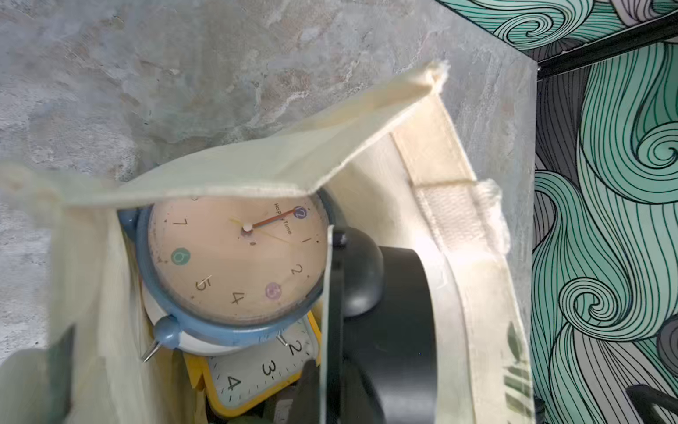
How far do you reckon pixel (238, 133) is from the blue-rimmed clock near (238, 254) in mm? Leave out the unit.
184
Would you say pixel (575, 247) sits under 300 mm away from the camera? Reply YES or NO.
NO
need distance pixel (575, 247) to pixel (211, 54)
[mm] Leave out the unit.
794
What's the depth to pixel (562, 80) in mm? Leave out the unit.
698
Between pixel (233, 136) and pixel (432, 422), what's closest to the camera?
pixel (432, 422)
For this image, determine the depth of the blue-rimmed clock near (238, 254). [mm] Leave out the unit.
181
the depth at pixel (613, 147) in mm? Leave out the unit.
630
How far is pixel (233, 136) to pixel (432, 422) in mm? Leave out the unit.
298
